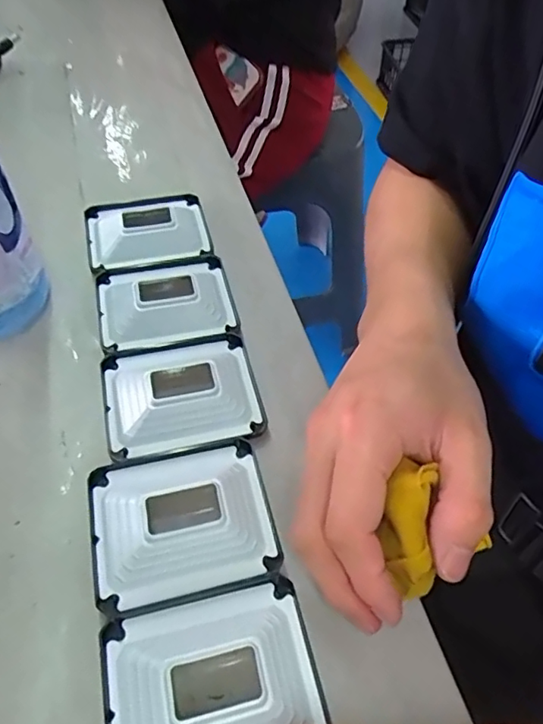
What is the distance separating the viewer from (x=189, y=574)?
0.240 metres

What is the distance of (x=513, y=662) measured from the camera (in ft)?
0.993

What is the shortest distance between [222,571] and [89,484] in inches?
2.96

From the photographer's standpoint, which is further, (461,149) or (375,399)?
(461,149)

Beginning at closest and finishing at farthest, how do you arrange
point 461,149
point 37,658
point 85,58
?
point 37,658, point 461,149, point 85,58

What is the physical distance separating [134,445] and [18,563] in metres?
0.072

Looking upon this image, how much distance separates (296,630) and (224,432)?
99mm

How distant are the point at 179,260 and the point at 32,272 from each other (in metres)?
0.089

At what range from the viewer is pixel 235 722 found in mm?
200

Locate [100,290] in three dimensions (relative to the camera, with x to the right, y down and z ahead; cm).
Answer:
(-10.5, -4.4, 34.0)

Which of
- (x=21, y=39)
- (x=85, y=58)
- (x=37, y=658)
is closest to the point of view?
(x=37, y=658)

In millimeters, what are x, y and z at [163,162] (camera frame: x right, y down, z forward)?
(-110, -204, 564)

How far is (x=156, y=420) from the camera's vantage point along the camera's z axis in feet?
0.919

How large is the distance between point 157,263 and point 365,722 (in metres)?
0.273

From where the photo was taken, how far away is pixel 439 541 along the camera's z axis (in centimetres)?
20.5

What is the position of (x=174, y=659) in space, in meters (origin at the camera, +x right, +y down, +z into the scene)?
(-0.037, 0.114, 0.211)

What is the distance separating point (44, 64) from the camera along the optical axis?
1.838 feet

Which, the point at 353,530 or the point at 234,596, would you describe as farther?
the point at 234,596

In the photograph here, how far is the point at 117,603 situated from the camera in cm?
23.3

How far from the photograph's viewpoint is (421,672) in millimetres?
228

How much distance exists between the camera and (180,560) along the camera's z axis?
23.9cm

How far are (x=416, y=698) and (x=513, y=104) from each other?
0.882 feet

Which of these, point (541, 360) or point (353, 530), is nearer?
point (353, 530)
